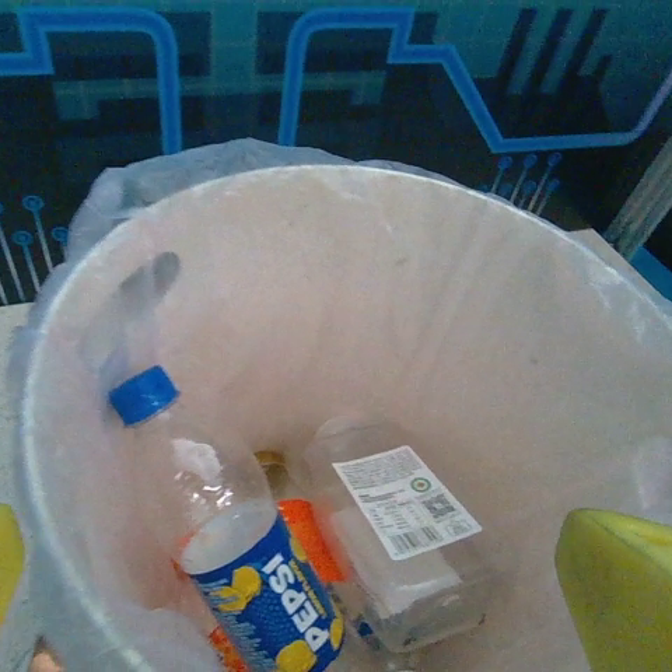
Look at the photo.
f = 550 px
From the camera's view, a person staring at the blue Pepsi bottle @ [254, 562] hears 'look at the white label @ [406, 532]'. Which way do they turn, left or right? right
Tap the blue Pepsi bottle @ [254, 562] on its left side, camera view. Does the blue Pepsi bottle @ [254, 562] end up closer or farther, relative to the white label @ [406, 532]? closer
